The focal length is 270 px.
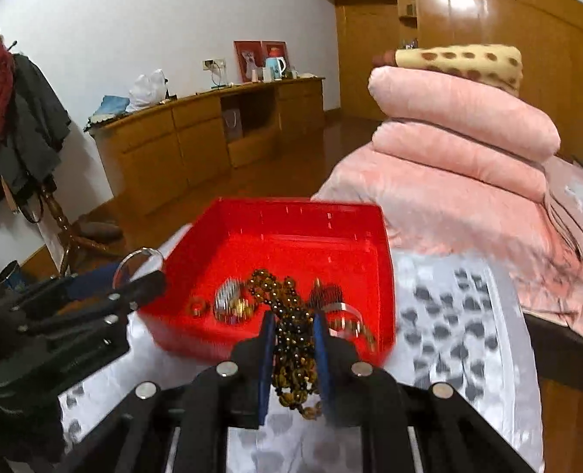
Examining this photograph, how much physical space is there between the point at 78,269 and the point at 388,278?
163.9 cm

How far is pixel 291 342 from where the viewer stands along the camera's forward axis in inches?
4.21

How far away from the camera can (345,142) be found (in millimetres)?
2407

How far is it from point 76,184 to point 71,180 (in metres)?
0.05

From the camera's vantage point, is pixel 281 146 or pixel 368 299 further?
pixel 281 146

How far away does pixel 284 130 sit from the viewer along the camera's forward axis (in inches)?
87.63

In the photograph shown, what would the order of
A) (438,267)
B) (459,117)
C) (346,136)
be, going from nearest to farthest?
(438,267) < (459,117) < (346,136)

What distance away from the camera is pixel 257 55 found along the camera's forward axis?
217.8cm

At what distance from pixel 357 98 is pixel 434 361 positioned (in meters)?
3.92

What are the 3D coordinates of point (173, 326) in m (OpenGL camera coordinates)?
(-0.108, -0.080, -0.214)

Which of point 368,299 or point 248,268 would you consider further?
point 248,268

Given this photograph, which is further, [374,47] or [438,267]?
[374,47]

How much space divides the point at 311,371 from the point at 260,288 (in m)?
0.05

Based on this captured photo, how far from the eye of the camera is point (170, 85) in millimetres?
1656

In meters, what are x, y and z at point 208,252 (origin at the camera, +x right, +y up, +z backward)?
(-0.121, -0.023, -0.376)

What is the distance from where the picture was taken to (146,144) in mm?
1293

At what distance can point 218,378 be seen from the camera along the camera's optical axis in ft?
0.23

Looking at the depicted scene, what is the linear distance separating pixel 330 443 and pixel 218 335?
13.4 centimetres

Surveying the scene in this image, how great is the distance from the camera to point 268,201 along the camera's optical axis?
0.38m

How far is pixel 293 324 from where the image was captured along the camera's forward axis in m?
0.11

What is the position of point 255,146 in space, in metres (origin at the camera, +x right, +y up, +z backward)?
(-0.275, 0.702, -1.968)

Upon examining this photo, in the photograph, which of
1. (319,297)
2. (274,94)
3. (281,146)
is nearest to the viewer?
(319,297)

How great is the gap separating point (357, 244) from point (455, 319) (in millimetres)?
179
